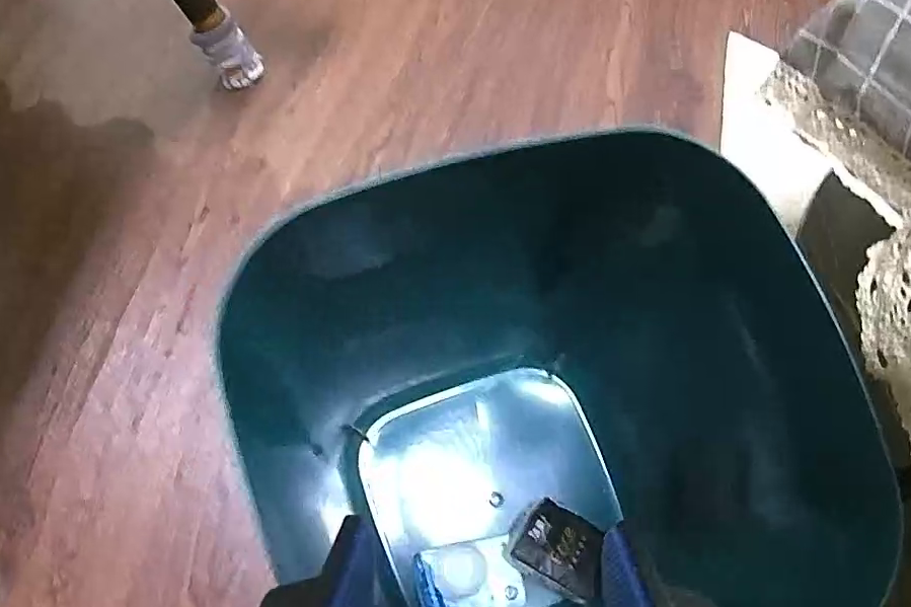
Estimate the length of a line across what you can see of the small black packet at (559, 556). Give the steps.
Real size ~ 5.4 cm
Opposite edges: (544, 581), (584, 519)
Size in pixels = sqrt((584 - 544)**2 + (581 - 519)**2) = 74 px
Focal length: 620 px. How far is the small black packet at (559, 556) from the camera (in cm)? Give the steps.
Distance from the camera = focal length * real size / size in pixels = 620 * 5.4 / 74 = 45.2 cm
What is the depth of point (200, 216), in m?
0.512
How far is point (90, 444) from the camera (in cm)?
44.8
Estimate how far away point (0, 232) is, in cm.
48.6
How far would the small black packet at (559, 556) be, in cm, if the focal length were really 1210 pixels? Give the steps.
Distance from the camera = focal length * real size / size in pixels = 1210 * 5.4 / 74 = 88.3 cm
